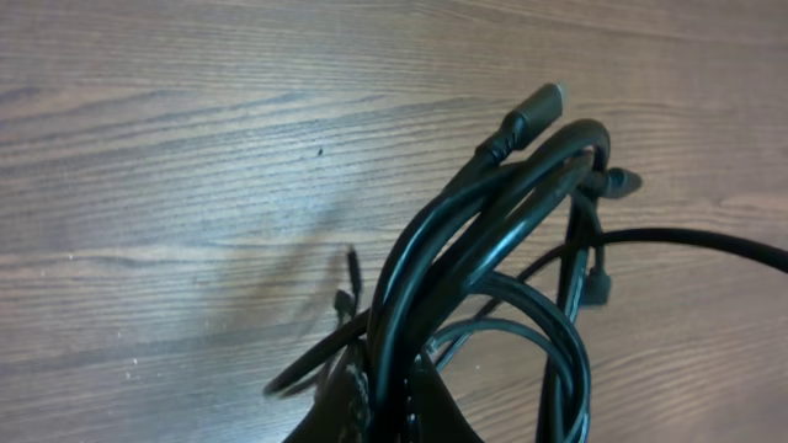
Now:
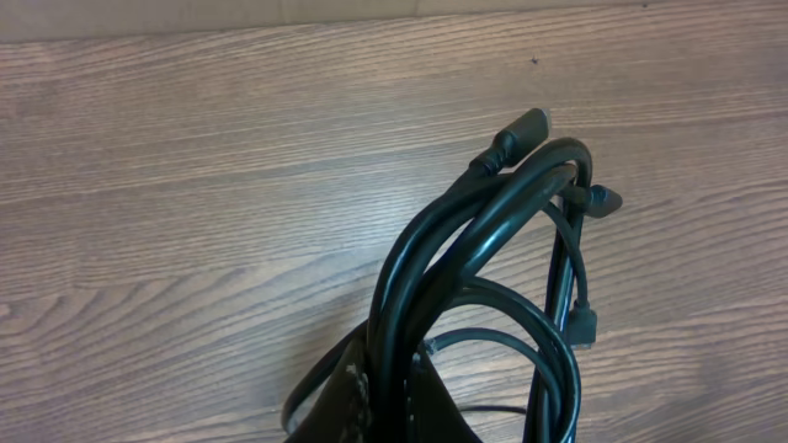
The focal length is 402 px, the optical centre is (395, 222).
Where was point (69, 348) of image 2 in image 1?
out of view
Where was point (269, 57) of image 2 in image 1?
out of view
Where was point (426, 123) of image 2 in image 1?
out of view
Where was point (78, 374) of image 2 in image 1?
out of view
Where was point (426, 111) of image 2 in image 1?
out of view
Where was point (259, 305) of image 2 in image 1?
[59, 136]
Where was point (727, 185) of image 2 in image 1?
[606, 97]
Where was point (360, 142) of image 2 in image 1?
out of view
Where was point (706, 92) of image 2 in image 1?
[611, 0]
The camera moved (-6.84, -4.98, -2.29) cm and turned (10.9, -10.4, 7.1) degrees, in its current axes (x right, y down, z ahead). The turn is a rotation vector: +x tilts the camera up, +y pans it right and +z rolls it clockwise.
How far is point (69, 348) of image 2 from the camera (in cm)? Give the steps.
Match in image 1: out of view, so can't triangulate
Estimated depth ≈ 32.4 cm
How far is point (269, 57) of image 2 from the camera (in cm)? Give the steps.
Match in image 1: out of view, so can't triangulate
Estimated depth ≈ 41.8 cm
